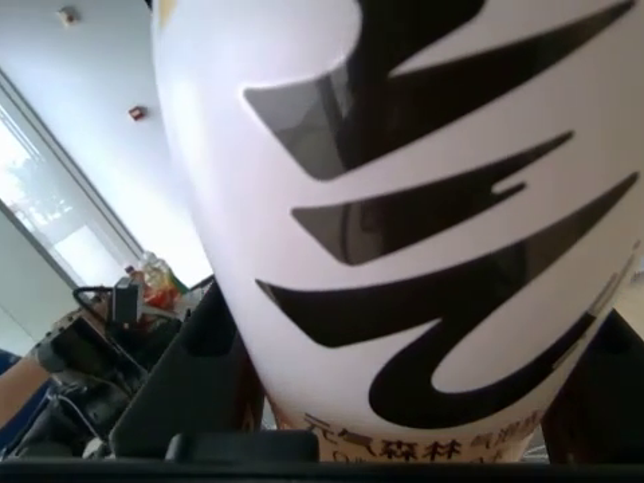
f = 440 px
1. Can you tell how far the bottle @ x=430, y=230 is from the camera in centimeters? Leave out the unit.
5.0
2. is the camera less than 10 cm away from pixel x=466, y=381
Reply YES or NO.
YES
3. In this picture, how far from the camera is pixel x=294, y=380 in centimeters? Leave out the unit.
7.2
4. please estimate depth for pixel x=511, y=252
Measure in centimeters. Leave out the unit.
5.1
5. How far into the scene is pixel x=603, y=405, counting from the camera in centimeters? Leave out the unit.
6.8
6. Let me know the depth of pixel x=487, y=411. Measure in centimeters. Leave out the unit.
6.8
7. Tell me the distance from the viewpoint to pixel x=203, y=392. Measure in centimeters. Leave out the unit.
7.6
